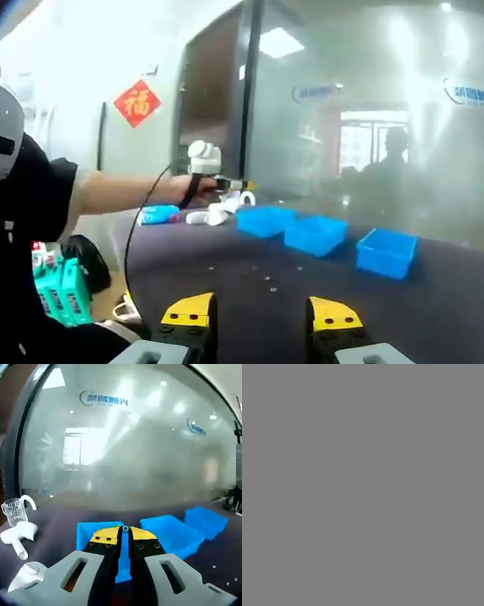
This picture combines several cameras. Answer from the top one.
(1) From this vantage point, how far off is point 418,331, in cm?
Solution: Roughly 12.7 cm
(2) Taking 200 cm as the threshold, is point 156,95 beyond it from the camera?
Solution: No
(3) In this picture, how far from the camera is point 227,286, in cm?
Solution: Roughly 29.3 cm
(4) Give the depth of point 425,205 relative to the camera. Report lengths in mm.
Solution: Roughly 454 mm
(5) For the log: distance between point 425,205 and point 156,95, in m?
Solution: Roughly 2.008 m
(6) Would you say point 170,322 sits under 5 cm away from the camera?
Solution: No
